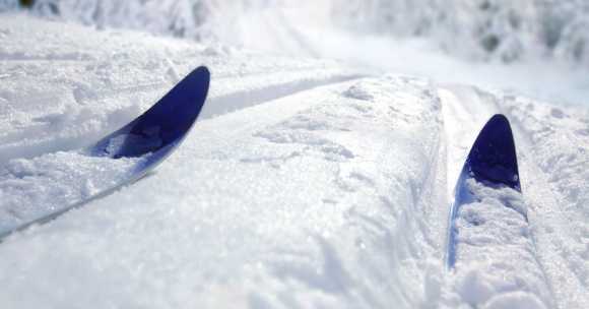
In this photo, of point <86, 185> and the ski tip curve @ <159, 120>, the one closer to the camera is point <86, 185>.
Of the pair point <576, 261> and the ski @ <485, 174>, the one farther out is the ski @ <485, 174>.
Along the camera's viewing axis, point <149, 251> is 12.4 in out.
The distance between the lens and point <166, 222> is 13.2 in.
The estimated distance from the ski @ <485, 174> to point <149, 251> is 10.5 in.
In the real scene, the ski tip curve @ <159, 120> and point <576, 261> are separated by 11.9 in, point to point.
